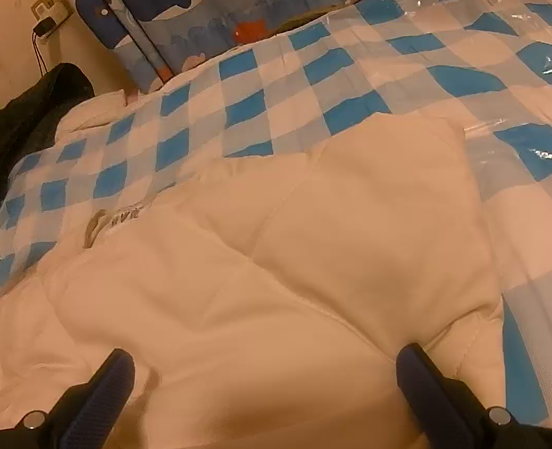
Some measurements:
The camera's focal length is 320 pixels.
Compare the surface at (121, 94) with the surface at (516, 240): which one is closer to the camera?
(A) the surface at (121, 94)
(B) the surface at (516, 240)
B
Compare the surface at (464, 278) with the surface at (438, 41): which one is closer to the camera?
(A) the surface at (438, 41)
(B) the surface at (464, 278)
B
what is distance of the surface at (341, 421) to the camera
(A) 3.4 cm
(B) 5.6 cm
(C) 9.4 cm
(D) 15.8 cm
C
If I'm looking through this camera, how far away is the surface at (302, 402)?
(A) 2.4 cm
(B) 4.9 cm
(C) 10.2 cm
C
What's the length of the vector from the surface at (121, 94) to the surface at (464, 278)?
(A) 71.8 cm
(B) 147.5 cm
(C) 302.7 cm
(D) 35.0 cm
A
